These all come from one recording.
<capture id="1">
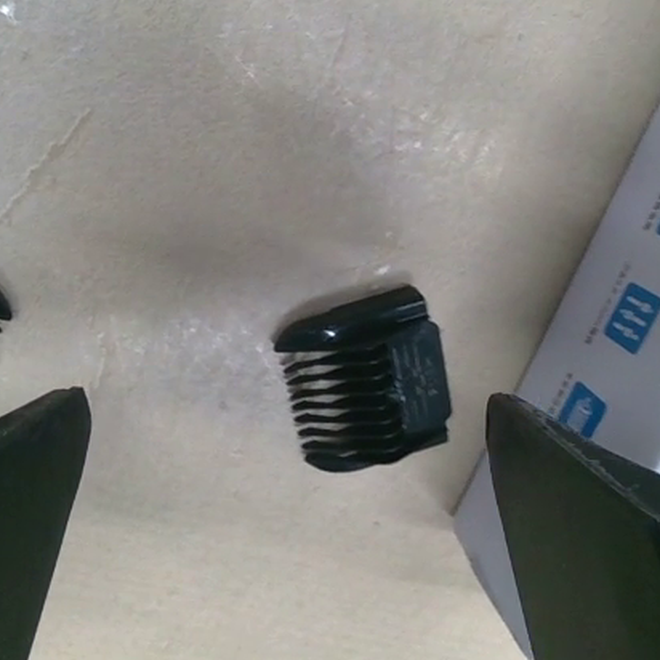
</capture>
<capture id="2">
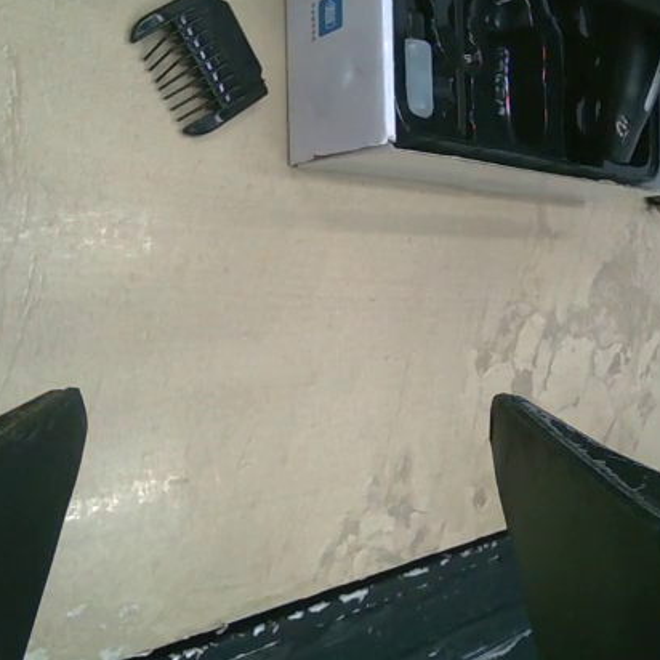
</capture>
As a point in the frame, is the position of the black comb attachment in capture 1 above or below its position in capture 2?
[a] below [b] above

a

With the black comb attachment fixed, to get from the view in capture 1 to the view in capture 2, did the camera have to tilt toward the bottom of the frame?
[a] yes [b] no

a

